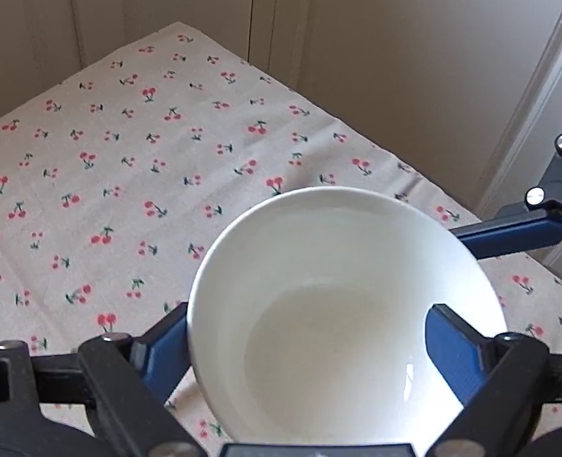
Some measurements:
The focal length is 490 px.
1. Depth-wise, which is further back, pixel (510, 287) or pixel (280, 7)?
Pixel (280, 7)
2. What is the depth value of pixel (73, 137)? Use meters.
0.365 metres
3. Can you measure pixel (84, 98) to pixel (280, 7)? Use meters.
0.580 metres
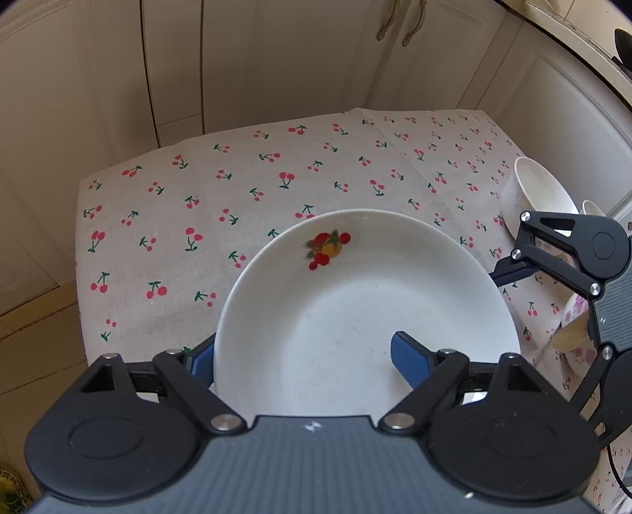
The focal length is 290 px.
4. Depth-wise, which is further back, pixel (181, 102) or pixel (140, 221)?
Pixel (181, 102)
5. What is the depth value of pixel (93, 305)? Use meters.
0.146 metres
6. Can you measure pixel (514, 81) to pixel (181, 102)? Use meters.
0.813 metres
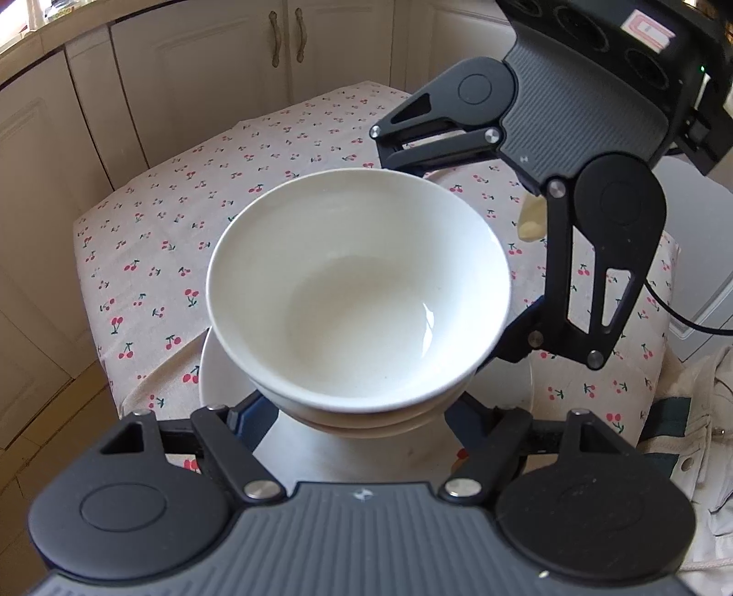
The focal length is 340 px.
7. Depth-wise, which is further back, pixel (443, 226) or pixel (607, 165)?
Pixel (443, 226)
8. What is the depth value of pixel (166, 510)? Use meters.
0.048 metres
9. Can you measure pixel (166, 510) to pixel (443, 226)? Use meters.
0.140 metres
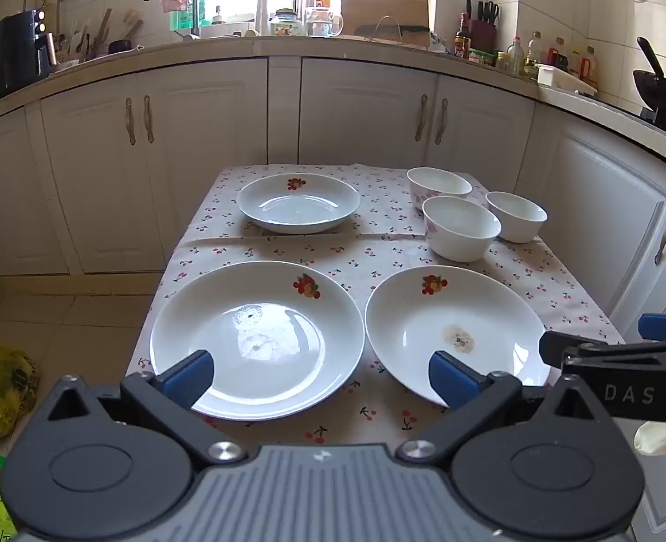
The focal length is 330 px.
10. Depth-wise, which is further back, pixel (63, 382) or pixel (545, 366)?
Pixel (545, 366)
11. What is the depth value of pixel (218, 34)? Use meters.
1.001 metres
12. Can you measure pixel (443, 198) to pixel (218, 34)? Use meters.
1.166 metres
